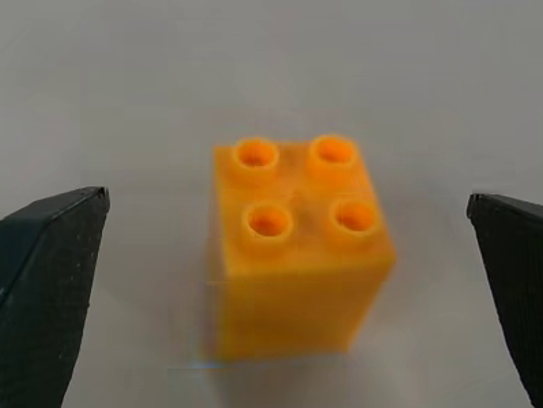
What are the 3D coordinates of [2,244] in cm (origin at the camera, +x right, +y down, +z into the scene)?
(-3.5, 0.5, 6.8)

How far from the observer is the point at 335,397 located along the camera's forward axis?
0.402ft

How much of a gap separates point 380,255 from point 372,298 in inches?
0.55

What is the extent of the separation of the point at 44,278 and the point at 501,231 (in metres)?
0.073

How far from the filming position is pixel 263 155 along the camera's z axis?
121 mm

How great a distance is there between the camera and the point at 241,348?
0.128m

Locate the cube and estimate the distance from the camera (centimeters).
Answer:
[298,246], 10.8 centimeters

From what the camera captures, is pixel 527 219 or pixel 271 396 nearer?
pixel 527 219

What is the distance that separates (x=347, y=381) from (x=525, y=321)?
0.051 meters

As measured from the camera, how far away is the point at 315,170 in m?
0.117

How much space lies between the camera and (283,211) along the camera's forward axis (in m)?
0.109

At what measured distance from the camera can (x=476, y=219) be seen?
0.102m

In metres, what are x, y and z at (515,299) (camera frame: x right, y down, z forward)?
(0.039, 0.015, 0.087)

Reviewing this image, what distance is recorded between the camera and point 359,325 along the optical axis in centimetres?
12.5

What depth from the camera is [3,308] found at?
6.1 centimetres

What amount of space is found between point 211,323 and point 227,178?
0.121ft
